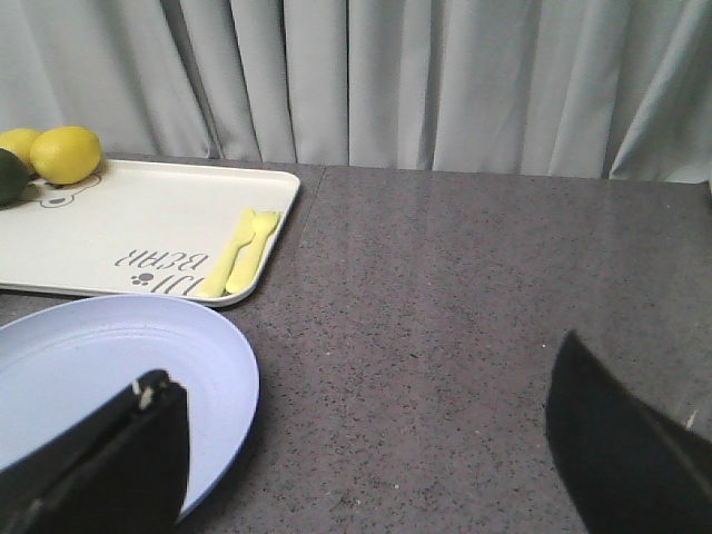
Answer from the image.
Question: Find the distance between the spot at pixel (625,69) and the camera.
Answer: 0.639 m

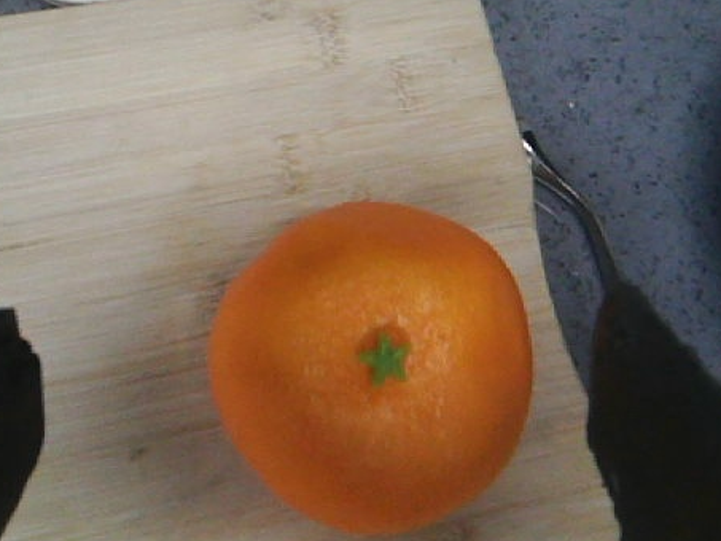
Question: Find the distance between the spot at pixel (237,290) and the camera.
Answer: 0.184 m

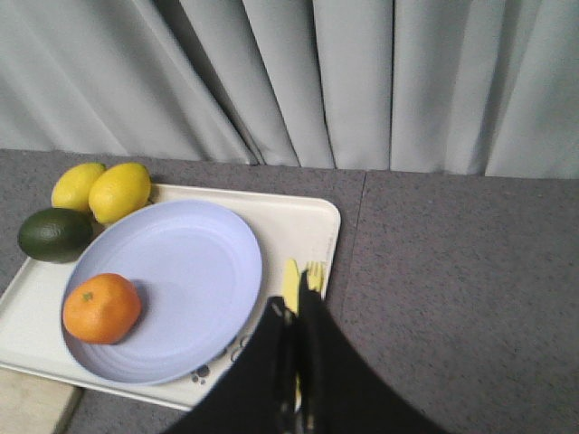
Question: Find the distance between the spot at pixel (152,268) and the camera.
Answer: 0.532 m

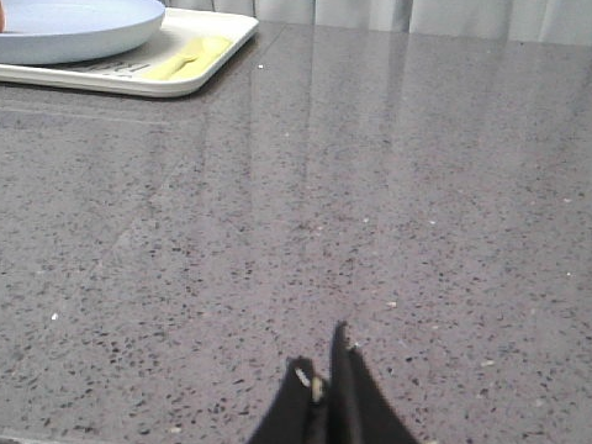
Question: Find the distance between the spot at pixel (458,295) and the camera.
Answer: 0.255 m

